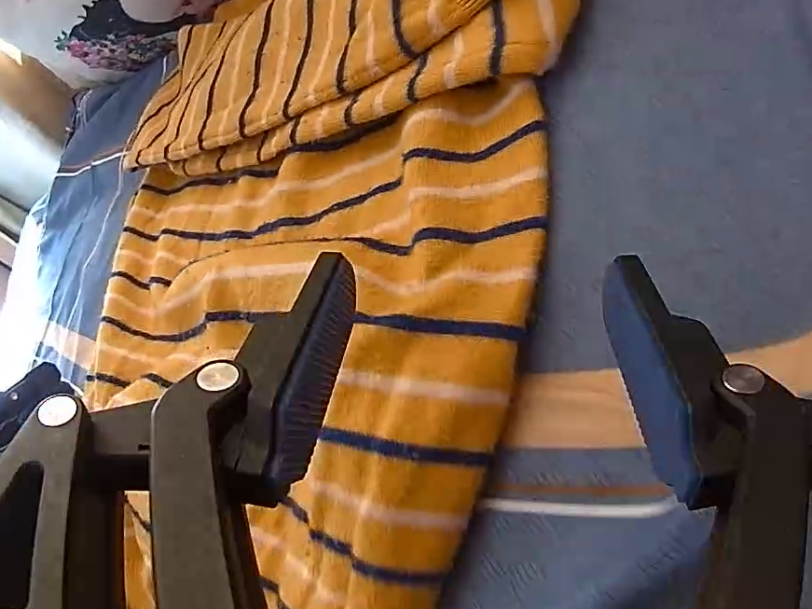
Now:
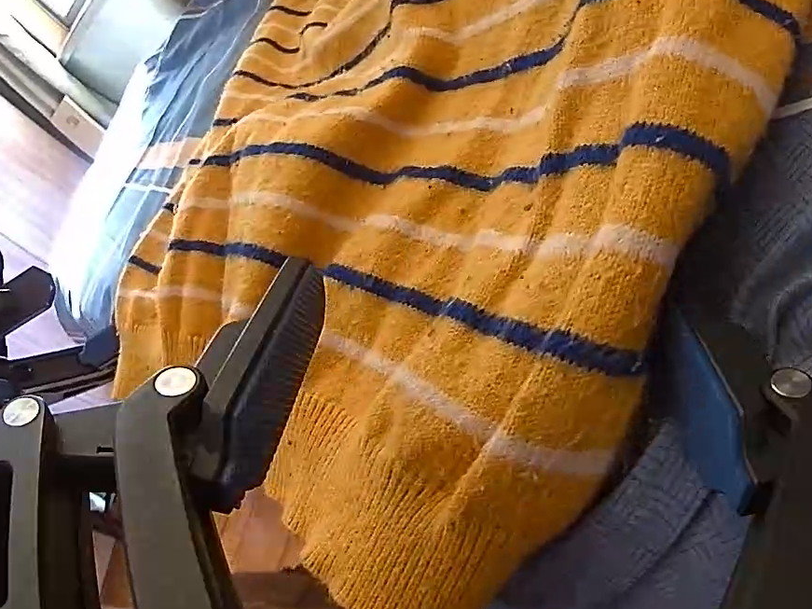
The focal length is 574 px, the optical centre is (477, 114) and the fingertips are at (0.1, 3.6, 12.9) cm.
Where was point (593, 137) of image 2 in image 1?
[335, 534]
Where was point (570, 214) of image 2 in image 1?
[329, 578]
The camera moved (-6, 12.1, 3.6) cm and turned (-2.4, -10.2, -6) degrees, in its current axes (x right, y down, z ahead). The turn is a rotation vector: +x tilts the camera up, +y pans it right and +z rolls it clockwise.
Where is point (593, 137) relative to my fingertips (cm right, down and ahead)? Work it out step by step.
Same point in image 1: (335, 534)
Lens distortion: too large to triangulate
Estimated depth ≈ 12.7 cm
Right of the camera = (x − centre x) × depth ÷ focal length = (593 − 477) × 12.7 ÷ 574 = 2.6 cm
Down from the camera = (y − centre y) × depth ÷ focal length = (137 − 114) × 12.7 ÷ 574 = 0.5 cm
From the fingertips = (right, down, depth) − fingertips = (2.6, 0.5, 12.7) − (0.1, 3.6, 12.9) = (2.5, -3.1, -0.2) cm
If I closed now, would that point be between the fingertips? no
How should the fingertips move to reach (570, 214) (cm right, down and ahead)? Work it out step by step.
Same point in image 1: (329, 578)
Lens distortion: too large to triangulate
Estimated depth ≈ 12.1 cm
Right of the camera = (x − centre x) × depth ÷ focal length = (570 − 477) × 12.1 ÷ 574 = 2.0 cm
Down from the camera = (y − centre y) × depth ÷ focal length = (214 − 114) × 12.1 ÷ 574 = 2.1 cm
From the fingertips = (right, down, depth) − fingertips = (2.0, 2.1, 12.1) − (0.1, 3.6, 12.9) = (1.9, -1.5, -0.8) cm
If I closed now, would that point be between the fingertips? maybe
